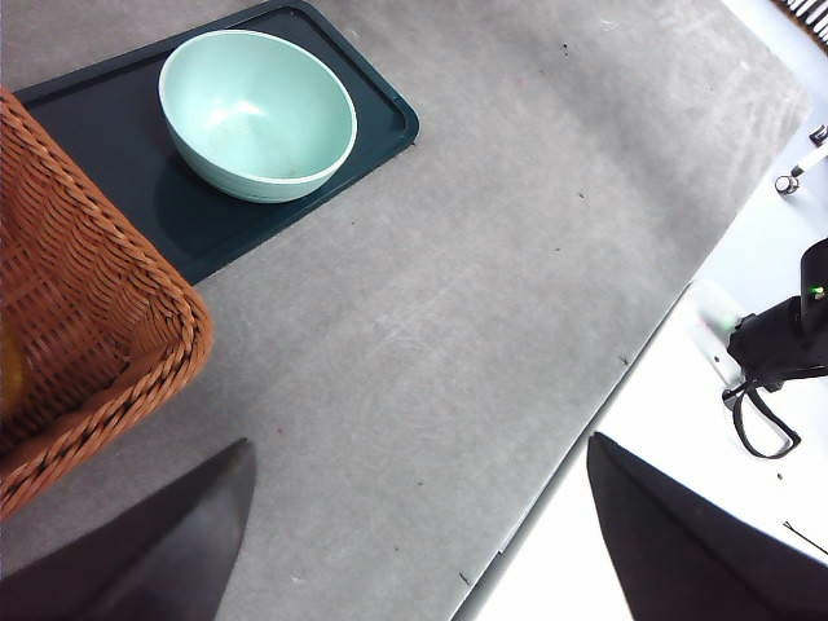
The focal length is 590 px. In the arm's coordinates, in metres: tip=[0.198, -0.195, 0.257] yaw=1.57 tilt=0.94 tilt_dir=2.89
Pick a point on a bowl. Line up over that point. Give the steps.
Bowl: pixel (260, 117)
Going straight down, the gripper lands at: (284, 580)
Offset right in the image ≈ -0.056 m
Offset up in the image ≈ 0.302 m
Image right, in the arm's axes = (cos(yaw), sin(yaw)) = (cos(1.57), sin(1.57)) = (0.001, 1.000)
Image up, in the arm's axes = (-sin(yaw), cos(yaw)) = (-1.000, 0.001)
Move = offset right × image right + offset up × image up = -0.056 × (0.001, 1.000) + 0.302 × (-1.000, 0.001) = (-0.302, -0.056) m
Target = tip + move = (0.198, -0.195) + (-0.302, -0.056) = (-0.104, -0.251) m
Length of the move = √((-0.302)² + (-0.056)²) = 0.307 m
Already lined up (within 0.02 m)? 0.307 ≥ 0.02, so no
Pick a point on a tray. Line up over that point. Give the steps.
Tray: pixel (98, 110)
Going straight down, the gripper lands at: (284, 580)
Offset right in the image ≈ -0.156 m
Offset up in the image ≈ 0.275 m
Image right, in the arm's axes = (cos(yaw), sin(yaw)) = (cos(1.57), sin(1.57)) = (0.001, 1.000)
Image up, in the arm's axes = (-sin(yaw), cos(yaw)) = (-1.000, 0.001)
Move = offset right × image right + offset up × image up = -0.156 × (0.001, 1.000) + 0.275 × (-1.000, 0.001) = (-0.275, -0.156) m
Target = tip + move = (0.198, -0.195) + (-0.275, -0.156) = (-0.077, -0.351) m
Length of the move = √((-0.275)² + (-0.156)²) = 0.316 m
Already lined up (within 0.02 m)? 0.316 ≥ 0.02, so no
